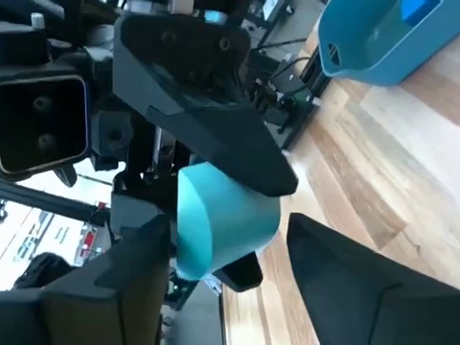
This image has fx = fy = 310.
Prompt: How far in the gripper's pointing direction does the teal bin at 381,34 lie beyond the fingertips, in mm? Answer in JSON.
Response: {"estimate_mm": 350}

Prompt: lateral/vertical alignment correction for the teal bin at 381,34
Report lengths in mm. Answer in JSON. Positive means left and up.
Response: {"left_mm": -226, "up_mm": 87}

